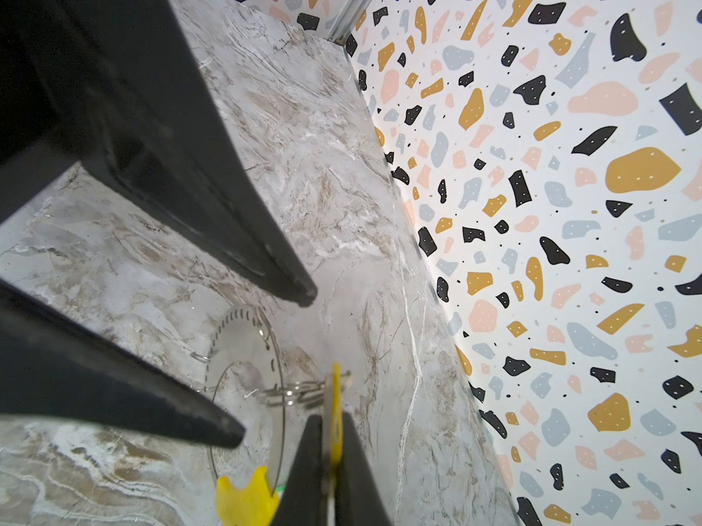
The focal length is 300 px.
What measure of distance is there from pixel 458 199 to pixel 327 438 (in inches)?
22.84

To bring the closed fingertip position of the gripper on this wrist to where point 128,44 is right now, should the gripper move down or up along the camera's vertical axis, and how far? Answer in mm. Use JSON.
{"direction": "up", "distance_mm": 83}

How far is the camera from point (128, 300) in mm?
281

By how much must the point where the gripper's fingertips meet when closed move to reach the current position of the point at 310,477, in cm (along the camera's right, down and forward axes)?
(-0.1, -0.4, -2.7)

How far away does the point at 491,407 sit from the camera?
0.590m

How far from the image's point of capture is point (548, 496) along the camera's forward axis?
1.758 feet

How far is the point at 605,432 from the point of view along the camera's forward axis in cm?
47.5

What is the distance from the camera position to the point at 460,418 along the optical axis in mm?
537

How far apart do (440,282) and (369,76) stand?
1.584ft

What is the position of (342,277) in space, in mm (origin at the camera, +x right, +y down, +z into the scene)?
(-16, 22, 469)

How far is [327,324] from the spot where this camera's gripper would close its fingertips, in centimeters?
33.2

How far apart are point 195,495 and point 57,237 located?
264 millimetres

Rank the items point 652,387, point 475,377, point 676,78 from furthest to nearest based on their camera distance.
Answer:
1. point 475,377
2. point 652,387
3. point 676,78

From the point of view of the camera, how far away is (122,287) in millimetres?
281

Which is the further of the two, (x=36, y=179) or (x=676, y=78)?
(x=676, y=78)

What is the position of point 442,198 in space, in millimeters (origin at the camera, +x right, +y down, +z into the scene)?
(182, -122, 615)

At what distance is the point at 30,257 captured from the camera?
9.59 inches

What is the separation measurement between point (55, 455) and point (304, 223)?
35.2 cm

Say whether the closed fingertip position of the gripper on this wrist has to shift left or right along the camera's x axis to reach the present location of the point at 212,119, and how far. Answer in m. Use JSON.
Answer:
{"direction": "left", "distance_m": 0.019}

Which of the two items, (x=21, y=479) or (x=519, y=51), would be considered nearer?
(x=21, y=479)

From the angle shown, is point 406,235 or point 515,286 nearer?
point 515,286

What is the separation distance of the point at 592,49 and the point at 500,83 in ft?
0.380

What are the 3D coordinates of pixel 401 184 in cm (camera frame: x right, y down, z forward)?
(11.0, -16.7, 67.8)

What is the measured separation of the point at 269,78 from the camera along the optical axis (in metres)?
0.516

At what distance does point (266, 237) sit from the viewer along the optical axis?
69 millimetres

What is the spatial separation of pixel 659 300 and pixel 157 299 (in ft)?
2.036

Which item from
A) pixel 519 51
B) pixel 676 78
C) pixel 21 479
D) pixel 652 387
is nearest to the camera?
pixel 21 479
